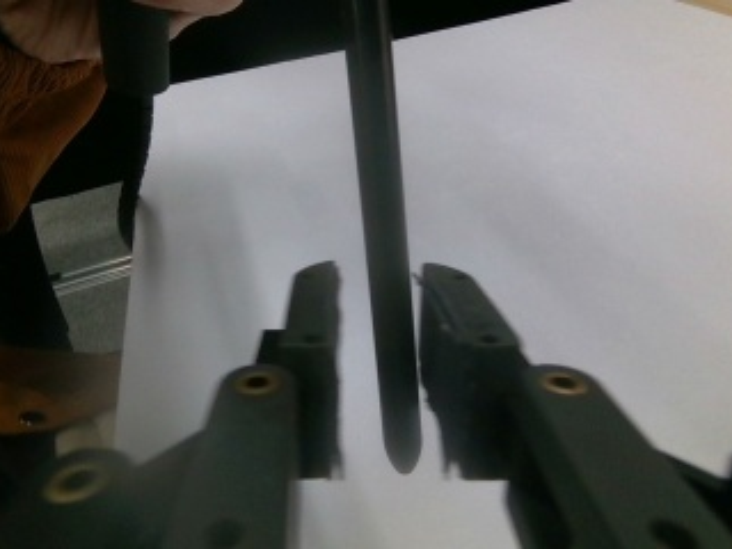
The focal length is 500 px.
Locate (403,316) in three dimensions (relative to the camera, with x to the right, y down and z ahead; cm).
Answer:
(0.6, 0.7, 8.7)

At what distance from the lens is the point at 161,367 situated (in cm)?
21.5

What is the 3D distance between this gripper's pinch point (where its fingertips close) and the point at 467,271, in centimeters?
13.9

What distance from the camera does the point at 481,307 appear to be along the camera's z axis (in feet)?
0.275

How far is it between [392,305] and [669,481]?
0.046m

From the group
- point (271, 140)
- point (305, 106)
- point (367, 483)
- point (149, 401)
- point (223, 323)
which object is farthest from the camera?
point (305, 106)

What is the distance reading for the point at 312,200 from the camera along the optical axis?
29.9 cm

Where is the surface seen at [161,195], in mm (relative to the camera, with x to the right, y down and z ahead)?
(-136, -52, 321)

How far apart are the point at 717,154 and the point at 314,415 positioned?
314mm

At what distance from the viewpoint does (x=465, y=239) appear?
260mm

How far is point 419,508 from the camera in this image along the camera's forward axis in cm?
16.3

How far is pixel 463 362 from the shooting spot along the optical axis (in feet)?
0.243

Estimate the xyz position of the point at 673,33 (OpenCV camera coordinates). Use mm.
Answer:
(256, -201, 427)

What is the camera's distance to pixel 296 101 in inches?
15.98

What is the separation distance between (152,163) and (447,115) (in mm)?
218

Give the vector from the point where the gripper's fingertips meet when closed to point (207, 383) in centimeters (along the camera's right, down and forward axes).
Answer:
(-6.9, 4.0, 9.4)

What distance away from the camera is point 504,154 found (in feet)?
1.037

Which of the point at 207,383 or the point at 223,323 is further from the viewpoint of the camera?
the point at 223,323

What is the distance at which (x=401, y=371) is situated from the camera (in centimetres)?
8.8

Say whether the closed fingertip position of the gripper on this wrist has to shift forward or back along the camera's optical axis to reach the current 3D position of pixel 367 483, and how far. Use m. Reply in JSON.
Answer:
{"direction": "forward", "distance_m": 0.058}

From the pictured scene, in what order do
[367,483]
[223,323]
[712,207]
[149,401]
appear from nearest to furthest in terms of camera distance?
[367,483] < [149,401] < [223,323] < [712,207]

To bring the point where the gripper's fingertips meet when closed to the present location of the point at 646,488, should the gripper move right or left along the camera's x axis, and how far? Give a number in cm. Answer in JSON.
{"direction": "right", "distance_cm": 2.6}

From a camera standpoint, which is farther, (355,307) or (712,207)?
(712,207)

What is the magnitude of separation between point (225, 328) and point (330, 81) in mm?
280

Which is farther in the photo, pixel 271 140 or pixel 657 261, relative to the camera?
pixel 271 140

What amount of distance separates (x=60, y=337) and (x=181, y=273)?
28.3 centimetres

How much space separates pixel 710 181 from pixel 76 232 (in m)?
1.499
